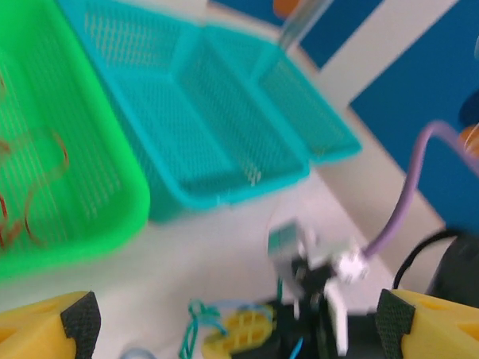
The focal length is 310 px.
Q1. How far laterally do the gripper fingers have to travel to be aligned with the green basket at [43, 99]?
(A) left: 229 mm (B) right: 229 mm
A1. (A) left: 229 mm

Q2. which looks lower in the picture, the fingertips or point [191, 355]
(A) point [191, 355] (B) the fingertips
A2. (A) point [191, 355]

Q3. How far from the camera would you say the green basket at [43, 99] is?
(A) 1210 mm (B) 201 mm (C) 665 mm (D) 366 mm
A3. (D) 366 mm

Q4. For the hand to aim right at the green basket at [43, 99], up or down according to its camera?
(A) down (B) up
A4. (B) up

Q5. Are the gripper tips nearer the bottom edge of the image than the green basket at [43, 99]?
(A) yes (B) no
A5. (A) yes

